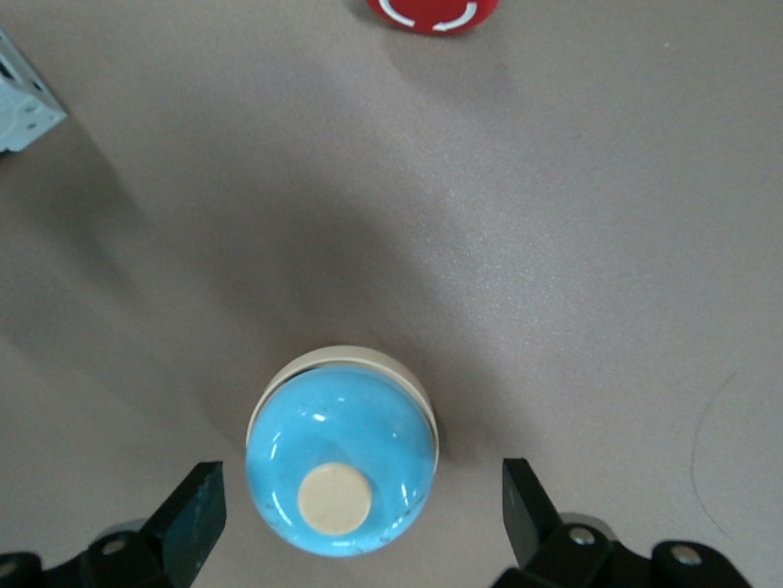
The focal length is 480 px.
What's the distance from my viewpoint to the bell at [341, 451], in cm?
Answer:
12.6 cm
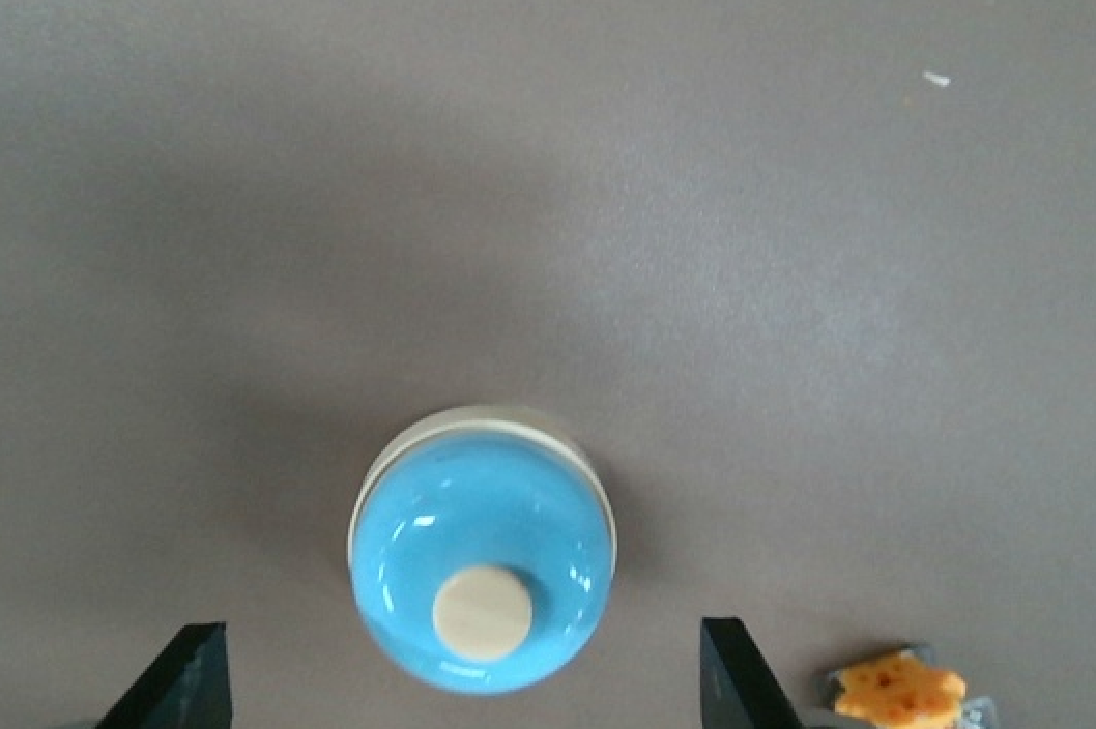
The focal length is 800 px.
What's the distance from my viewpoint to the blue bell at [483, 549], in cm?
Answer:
16.2 cm
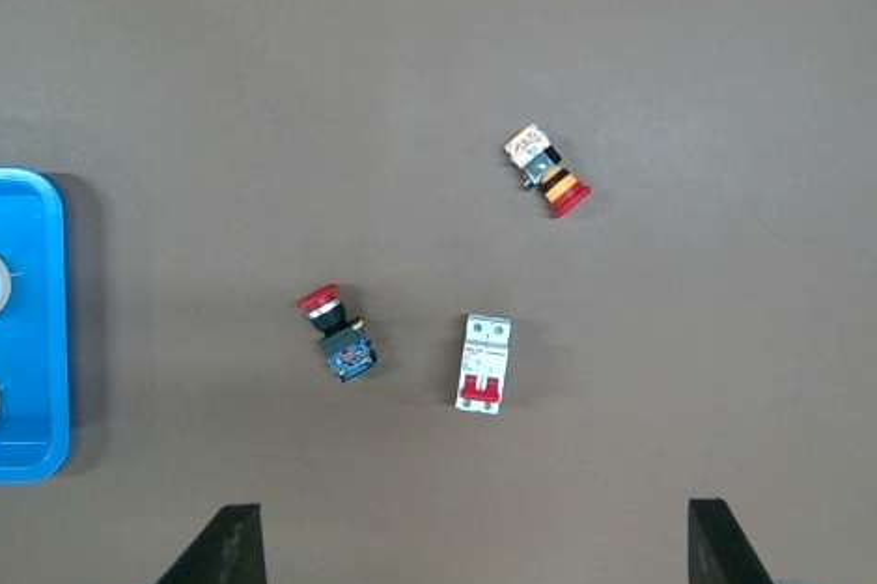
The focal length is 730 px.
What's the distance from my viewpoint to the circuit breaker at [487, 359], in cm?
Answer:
57.1 cm
